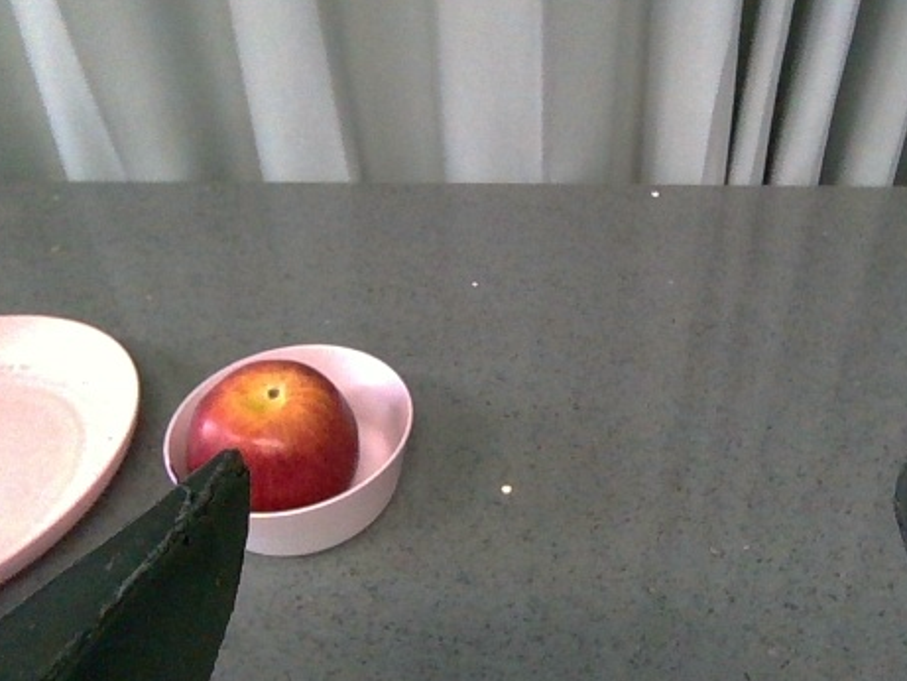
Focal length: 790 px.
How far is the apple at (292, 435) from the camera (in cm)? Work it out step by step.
Actual size ≈ 7.7 cm
Edges: (187, 435), (357, 435)
Size in pixels = 357 − 187 = 170 px
Distance = focal length × actual size / size in pixels = 790 × 7.7 / 170 = 35.8 cm
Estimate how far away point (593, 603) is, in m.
0.352
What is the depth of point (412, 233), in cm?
64.2
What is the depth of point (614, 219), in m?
0.664
